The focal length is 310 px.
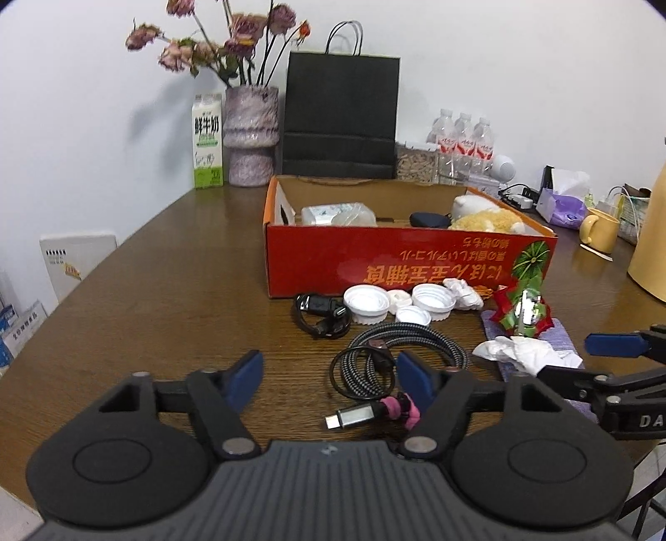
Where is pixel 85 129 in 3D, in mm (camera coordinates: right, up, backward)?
(-753, 458, -649)

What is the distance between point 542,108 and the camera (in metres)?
0.690

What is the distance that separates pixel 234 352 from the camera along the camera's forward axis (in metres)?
0.221

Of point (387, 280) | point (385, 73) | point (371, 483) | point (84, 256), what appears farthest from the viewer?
point (84, 256)

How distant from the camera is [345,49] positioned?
629 mm

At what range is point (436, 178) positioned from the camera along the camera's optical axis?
69.6 cm

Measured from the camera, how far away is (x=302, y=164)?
2.196 feet

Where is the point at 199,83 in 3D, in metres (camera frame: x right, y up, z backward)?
(-0.342, 0.510, -0.644)

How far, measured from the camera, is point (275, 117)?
63.7 centimetres

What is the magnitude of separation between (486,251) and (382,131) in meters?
0.471

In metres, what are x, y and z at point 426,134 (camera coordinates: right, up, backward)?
(0.260, 0.388, -0.747)

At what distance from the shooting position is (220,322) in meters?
0.251

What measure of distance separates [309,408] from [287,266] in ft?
0.416

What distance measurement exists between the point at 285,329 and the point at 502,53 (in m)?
0.945

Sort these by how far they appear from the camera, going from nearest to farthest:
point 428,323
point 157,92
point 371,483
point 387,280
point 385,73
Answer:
1. point 371,483
2. point 428,323
3. point 387,280
4. point 385,73
5. point 157,92

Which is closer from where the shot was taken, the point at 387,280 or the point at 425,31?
the point at 387,280

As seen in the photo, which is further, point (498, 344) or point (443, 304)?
point (443, 304)

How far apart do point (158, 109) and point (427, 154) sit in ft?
2.358

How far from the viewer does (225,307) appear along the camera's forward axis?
0.888 ft

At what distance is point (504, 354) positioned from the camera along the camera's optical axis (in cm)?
19.6

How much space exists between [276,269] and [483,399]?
0.210 meters

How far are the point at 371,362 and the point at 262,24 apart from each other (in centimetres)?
62.7

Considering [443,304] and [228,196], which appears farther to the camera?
[228,196]
